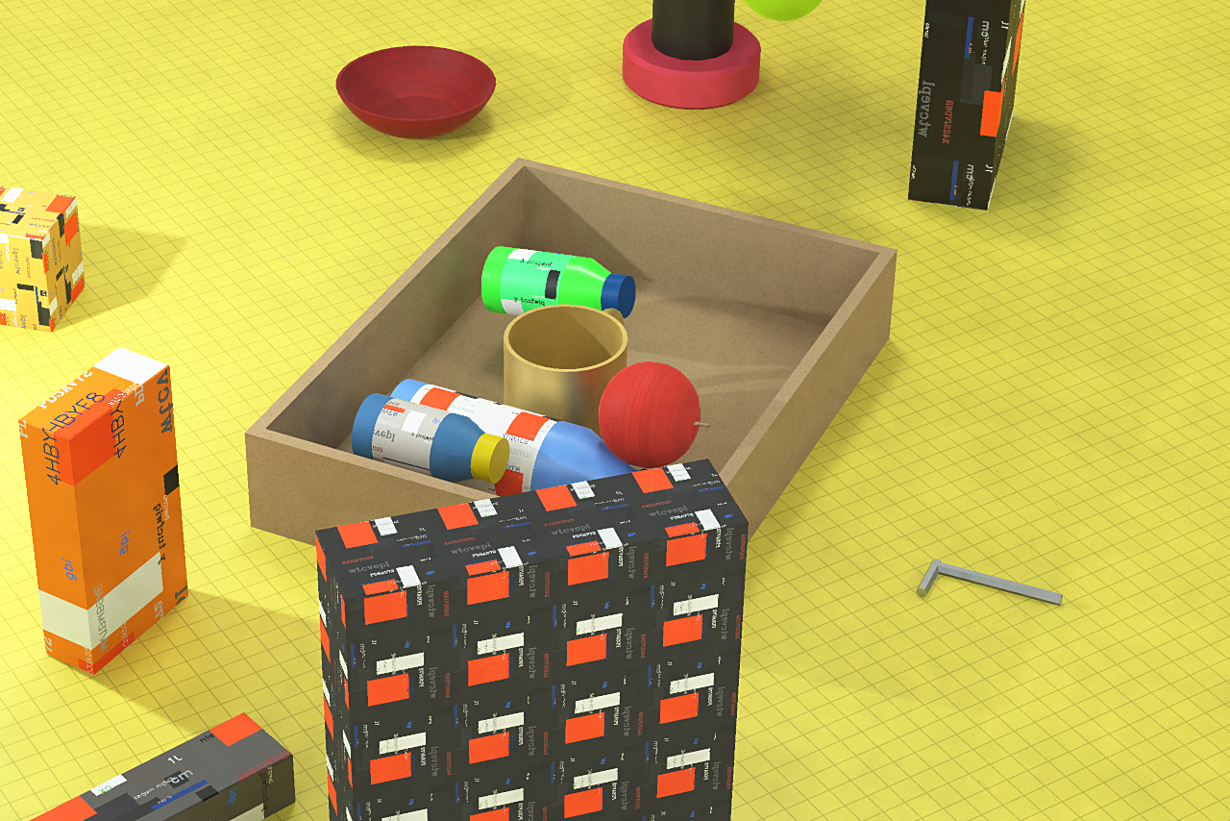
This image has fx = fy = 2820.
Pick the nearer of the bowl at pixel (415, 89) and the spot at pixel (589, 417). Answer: the spot at pixel (589, 417)
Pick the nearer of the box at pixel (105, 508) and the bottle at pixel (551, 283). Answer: the box
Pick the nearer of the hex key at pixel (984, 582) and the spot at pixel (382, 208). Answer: the hex key at pixel (984, 582)
